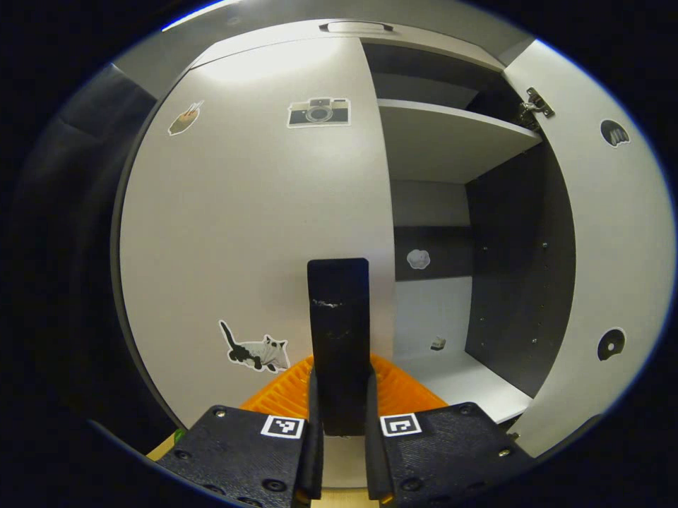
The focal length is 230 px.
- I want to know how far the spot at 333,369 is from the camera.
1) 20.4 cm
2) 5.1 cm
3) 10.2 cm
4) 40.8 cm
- 3
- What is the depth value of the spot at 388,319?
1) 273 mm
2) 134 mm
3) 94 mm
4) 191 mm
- 2
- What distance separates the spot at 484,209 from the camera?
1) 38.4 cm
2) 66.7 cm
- 1
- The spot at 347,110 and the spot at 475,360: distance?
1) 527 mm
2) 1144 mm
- 1
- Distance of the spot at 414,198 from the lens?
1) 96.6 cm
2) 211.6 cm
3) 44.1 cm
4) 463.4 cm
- 3
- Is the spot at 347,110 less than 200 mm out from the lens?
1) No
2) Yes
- 2
